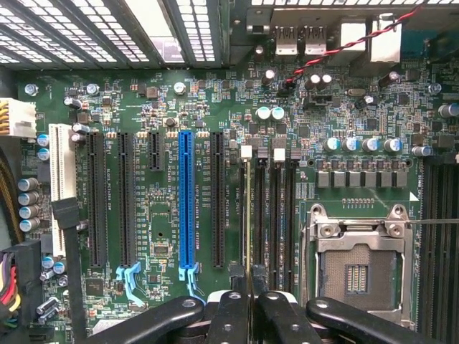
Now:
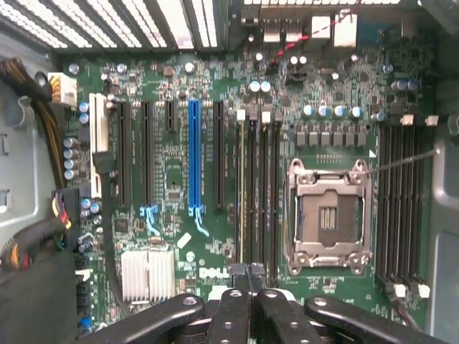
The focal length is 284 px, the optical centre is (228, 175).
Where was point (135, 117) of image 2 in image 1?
[111, 151]
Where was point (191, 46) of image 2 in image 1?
[182, 60]
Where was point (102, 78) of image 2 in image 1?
[67, 103]
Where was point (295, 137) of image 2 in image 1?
[316, 177]
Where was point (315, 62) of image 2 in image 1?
[341, 81]
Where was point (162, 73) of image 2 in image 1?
[144, 95]
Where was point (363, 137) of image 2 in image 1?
[403, 176]
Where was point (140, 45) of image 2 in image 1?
[113, 60]
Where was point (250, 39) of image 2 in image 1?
[258, 51]
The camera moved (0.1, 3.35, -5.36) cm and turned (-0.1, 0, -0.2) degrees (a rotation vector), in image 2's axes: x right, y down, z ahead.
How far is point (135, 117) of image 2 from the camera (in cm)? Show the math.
Same point in image 1: (111, 151)
Lens distortion: small
With the camera's turn undone = (111, 151) rotated by (0.1, 0, 0.2) degrees = (111, 150)
Shift in y = 150 − 117 = 33 px
Pixels from centre = 150 − 175 = -25 px
Depth = (focal length × move down − pixels from centre × move ahead) / shift = (284 × 3.35 − (-25) × (-5.36)) / 33 = (951.4 − 134) / 33 = 817.4 / 33 = 24.8 cm
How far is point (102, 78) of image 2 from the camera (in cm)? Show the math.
Same point in image 1: (67, 103)
Lens distortion: small
With the camera's turn undone = (67, 103) rotated by (0.1, 0, 0.2) degrees = (67, 102)
Shift in x = 67 − 102 = -35 px
Pixels from centre = 67 − 228 = -161 px
Depth = (focal length × move right − pixels from centre × move ahead) / shift = (284 × 0.1 − (-161) × (-5.36)) / (-35) = (28.4 − 862.96) / (-35) = -834.56 / (-35) = 23.8 cm
